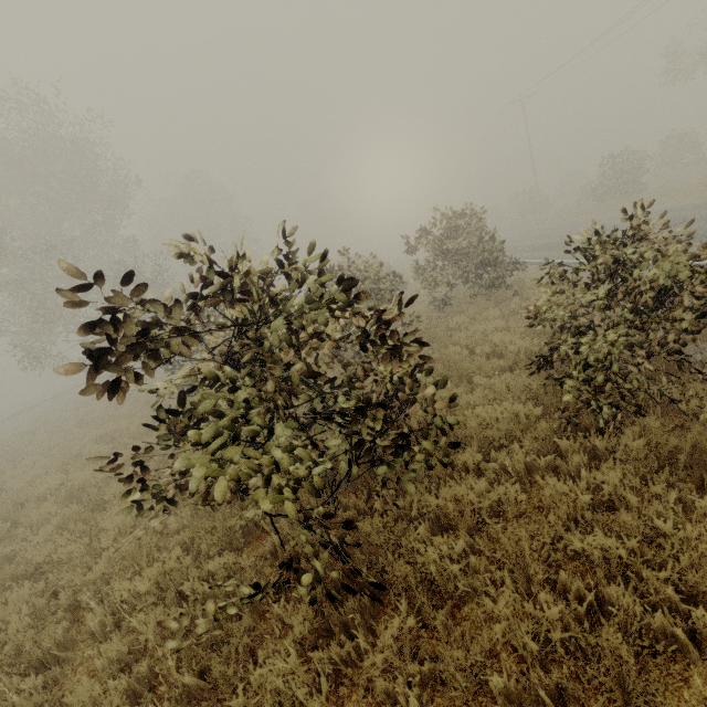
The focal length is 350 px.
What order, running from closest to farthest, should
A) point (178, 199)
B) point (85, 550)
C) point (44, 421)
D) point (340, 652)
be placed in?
1. point (340, 652)
2. point (85, 550)
3. point (44, 421)
4. point (178, 199)

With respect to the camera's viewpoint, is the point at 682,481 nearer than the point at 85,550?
Yes

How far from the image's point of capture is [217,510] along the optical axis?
4.17 m

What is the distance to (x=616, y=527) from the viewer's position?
115 inches

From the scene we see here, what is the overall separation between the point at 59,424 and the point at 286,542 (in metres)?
22.3

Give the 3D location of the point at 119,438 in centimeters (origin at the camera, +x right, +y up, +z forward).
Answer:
(-811, -293, 1227)

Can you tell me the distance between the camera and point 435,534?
13.3 feet

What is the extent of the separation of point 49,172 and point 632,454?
99.1 ft

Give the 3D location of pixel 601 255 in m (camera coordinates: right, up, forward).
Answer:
(2.82, 1.11, 4.02)

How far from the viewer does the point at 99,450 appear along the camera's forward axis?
36.1 feet

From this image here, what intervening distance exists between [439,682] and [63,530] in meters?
7.46

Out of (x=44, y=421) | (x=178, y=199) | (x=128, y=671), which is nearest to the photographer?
(x=128, y=671)

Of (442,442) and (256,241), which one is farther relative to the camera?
(256,241)

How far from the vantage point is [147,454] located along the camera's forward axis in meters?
3.36

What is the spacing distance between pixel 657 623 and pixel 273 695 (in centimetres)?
278

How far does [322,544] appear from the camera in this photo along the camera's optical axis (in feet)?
11.2

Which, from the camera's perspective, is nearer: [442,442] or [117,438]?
[442,442]

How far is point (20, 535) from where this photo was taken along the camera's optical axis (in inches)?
293

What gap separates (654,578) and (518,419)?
2416mm

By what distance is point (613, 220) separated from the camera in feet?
58.7

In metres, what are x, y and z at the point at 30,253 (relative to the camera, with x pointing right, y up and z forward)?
(-15.58, 4.82, 17.05)

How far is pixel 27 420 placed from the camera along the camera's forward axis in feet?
93.9

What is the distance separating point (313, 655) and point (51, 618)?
4201 millimetres
